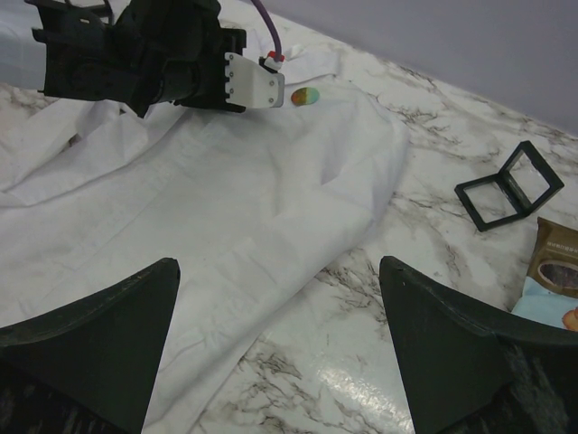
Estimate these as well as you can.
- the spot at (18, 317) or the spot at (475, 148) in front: spot at (18, 317)
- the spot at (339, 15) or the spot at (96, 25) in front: spot at (96, 25)
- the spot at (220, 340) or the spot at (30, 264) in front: spot at (220, 340)
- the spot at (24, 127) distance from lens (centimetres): 52.3
